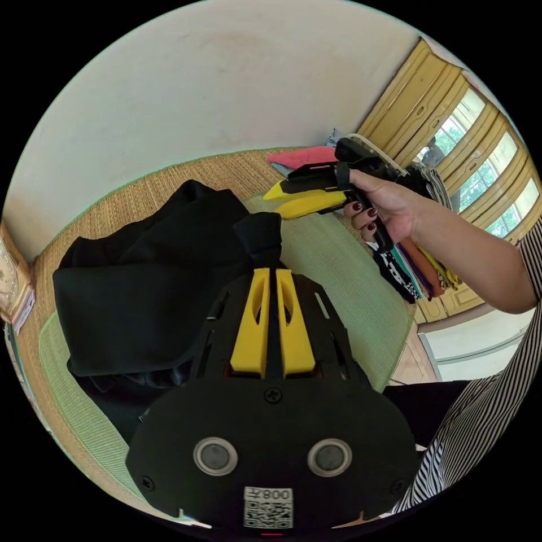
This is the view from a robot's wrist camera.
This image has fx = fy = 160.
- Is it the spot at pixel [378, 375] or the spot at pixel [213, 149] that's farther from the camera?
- The spot at pixel [213, 149]
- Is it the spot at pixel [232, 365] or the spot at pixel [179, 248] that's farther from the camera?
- The spot at pixel [179, 248]
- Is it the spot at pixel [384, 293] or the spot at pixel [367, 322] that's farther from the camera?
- The spot at pixel [384, 293]
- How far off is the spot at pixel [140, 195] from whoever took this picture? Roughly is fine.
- About 33 cm
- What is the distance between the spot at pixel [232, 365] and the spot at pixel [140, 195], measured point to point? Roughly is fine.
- About 53 cm
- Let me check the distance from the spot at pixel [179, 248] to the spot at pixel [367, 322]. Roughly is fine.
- About 49 cm
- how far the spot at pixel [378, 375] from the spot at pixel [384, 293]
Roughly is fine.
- About 27 cm
